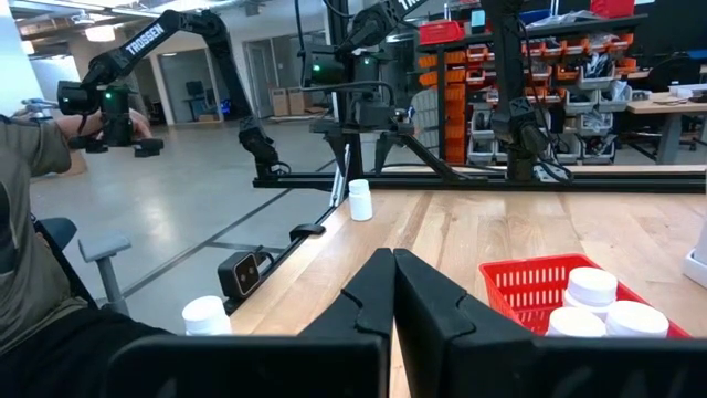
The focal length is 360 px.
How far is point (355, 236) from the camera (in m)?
0.606
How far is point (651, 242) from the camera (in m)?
0.490
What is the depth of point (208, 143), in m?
5.126
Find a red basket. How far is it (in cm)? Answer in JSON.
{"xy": [526, 282], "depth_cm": 38.1}
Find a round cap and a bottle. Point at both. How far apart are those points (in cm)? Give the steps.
Round cap: pixel (592, 285), depth ≈ 30.6 cm
Bottle: pixel (359, 191), depth ≈ 65.0 cm
Difference in the image plane ≈ 21.6 cm
Depth difference = 65.0 - 30.6 = 34.4 cm
Straight-line distance = sqrt(difference in the image plane^2 + depth difference^2) = sqrt(21.6^2 + 34.4^2) = 40.6 cm
